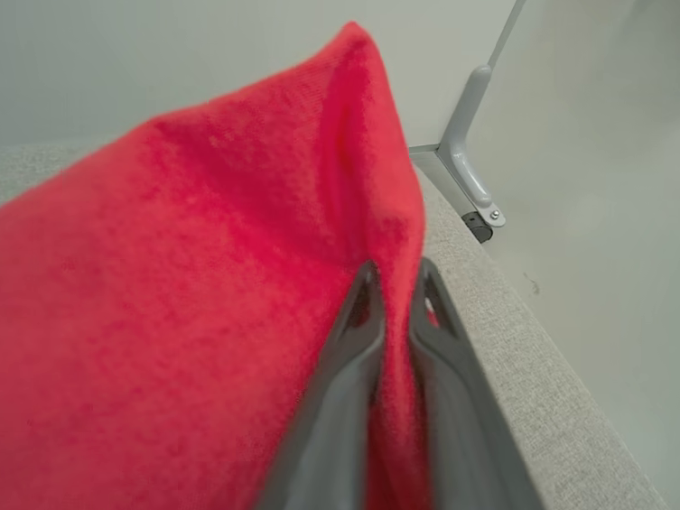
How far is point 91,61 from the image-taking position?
48.3 centimetres

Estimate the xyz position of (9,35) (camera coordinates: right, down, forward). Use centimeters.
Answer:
(-32.0, -21.3, 43.7)

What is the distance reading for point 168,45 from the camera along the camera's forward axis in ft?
1.640

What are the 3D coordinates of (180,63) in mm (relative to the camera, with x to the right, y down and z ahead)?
(-186, -223, 521)

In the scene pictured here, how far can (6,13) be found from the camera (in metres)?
0.423

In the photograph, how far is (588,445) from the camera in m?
0.204

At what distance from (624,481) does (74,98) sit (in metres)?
0.592

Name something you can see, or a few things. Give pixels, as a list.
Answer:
- partition post [460,129]
- red garment [119,318]

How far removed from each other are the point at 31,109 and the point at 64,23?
0.104 metres

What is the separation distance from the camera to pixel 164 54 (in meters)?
0.506

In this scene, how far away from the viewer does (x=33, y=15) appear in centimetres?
43.2

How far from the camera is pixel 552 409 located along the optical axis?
0.213 meters

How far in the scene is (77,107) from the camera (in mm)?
511
